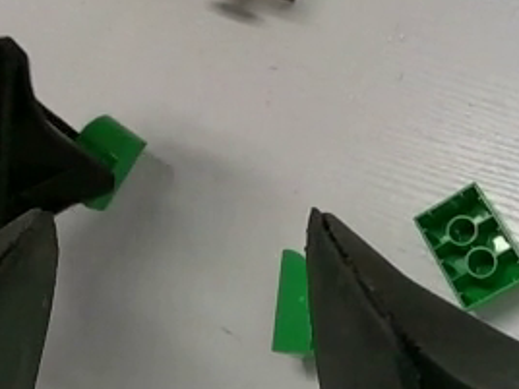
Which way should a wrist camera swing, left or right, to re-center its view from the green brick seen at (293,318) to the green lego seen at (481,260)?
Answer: right
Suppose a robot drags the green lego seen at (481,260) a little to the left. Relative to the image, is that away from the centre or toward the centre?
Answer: toward the centre
